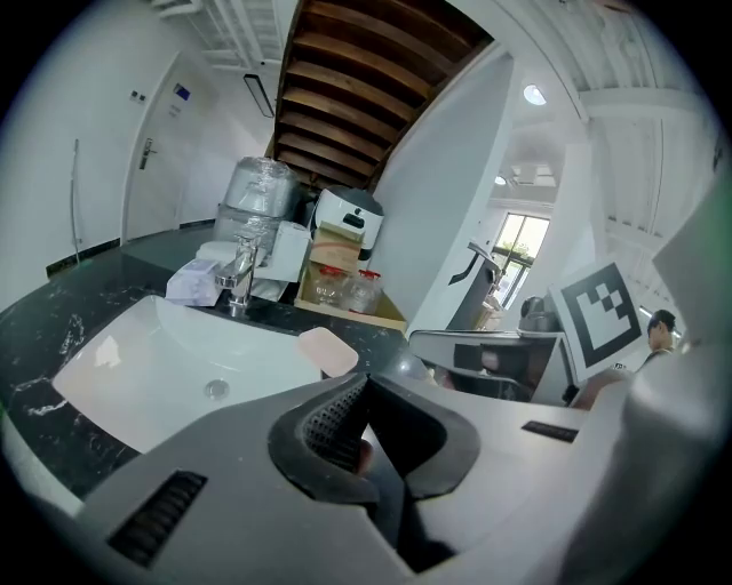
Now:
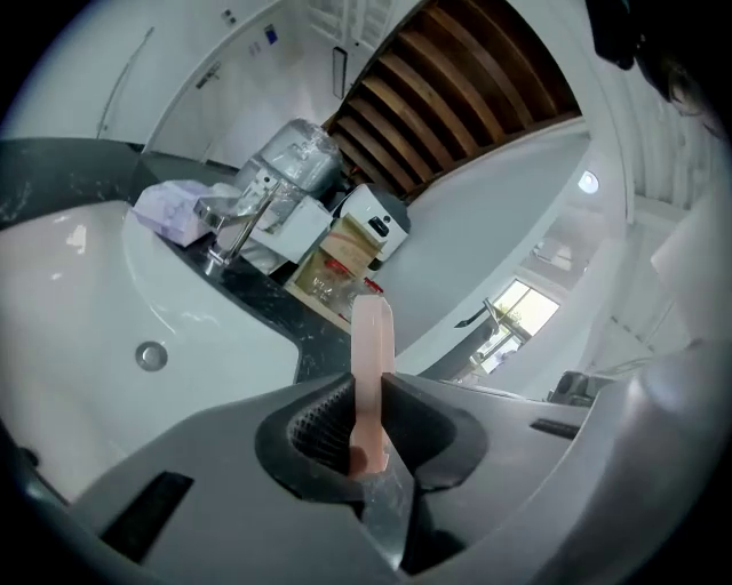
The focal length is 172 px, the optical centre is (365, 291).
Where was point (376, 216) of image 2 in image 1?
[348, 213]
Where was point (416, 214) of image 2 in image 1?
[384, 192]
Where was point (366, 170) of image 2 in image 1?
[324, 173]
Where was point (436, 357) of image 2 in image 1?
[450, 314]
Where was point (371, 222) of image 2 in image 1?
[345, 220]
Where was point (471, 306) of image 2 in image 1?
[459, 259]
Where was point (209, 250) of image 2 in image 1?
[230, 301]
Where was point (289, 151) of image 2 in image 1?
[249, 190]
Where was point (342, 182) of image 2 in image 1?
[307, 192]
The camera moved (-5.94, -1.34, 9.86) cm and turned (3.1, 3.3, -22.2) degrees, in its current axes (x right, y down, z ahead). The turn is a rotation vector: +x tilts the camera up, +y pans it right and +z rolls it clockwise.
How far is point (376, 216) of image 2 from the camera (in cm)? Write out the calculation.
Same point in image 1: (348, 213)
Lens distortion: small
With the camera's turn undone = (348, 213) rotated by (-3.1, -3.3, 22.2) degrees = (367, 221)
Shift in x = 367 - 376 = -9 px, too small to triangulate
Estimated depth ≈ 114.1 cm
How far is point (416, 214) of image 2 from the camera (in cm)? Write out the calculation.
Same point in image 1: (384, 192)
Lens distortion: too large to triangulate
Estimated depth ≈ 177.9 cm
